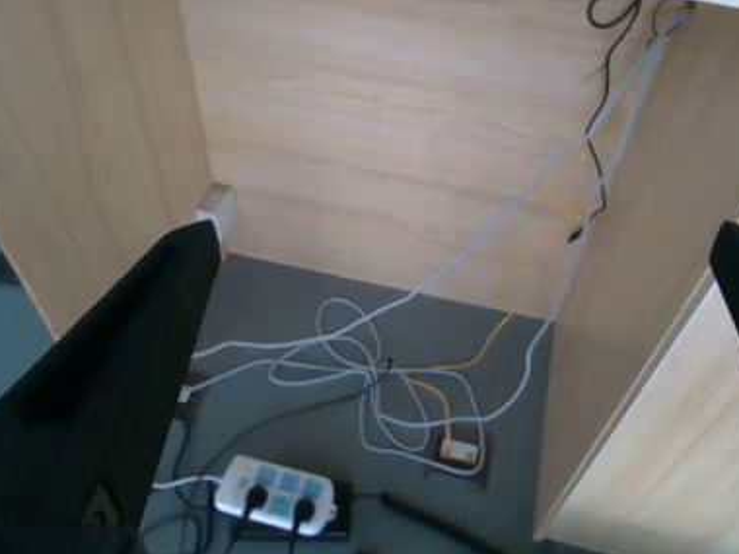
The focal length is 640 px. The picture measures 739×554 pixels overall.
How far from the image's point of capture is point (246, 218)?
1.346 meters

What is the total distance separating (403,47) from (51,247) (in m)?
0.562

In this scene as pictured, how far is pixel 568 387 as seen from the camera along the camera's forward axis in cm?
104.7

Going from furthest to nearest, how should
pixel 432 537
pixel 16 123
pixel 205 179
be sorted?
pixel 205 179
pixel 432 537
pixel 16 123

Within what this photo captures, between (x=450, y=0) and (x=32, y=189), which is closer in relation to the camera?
(x=32, y=189)

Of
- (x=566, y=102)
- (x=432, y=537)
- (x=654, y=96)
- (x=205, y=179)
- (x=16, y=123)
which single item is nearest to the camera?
(x=16, y=123)

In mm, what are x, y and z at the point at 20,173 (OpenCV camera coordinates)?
(-398, -119, 783)

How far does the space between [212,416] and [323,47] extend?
0.697 meters

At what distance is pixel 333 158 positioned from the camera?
1173mm

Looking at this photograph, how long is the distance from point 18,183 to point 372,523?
751 millimetres

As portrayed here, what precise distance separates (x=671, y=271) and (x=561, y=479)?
0.433m

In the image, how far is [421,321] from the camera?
1348 mm

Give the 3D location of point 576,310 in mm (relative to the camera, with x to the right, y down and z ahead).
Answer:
(364, 59, 1120)

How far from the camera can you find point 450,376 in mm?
1275

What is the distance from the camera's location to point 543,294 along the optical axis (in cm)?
130.6

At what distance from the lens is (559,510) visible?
0.958 m

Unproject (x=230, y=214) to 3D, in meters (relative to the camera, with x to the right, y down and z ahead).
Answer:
(-0.268, -0.122, 1.306)

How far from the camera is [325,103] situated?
1.091 meters

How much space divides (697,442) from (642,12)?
0.558m

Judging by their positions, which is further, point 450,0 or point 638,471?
point 450,0

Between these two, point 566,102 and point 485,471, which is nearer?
point 566,102

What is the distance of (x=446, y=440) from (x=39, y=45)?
2.872 feet

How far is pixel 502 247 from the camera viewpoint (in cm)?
123.8
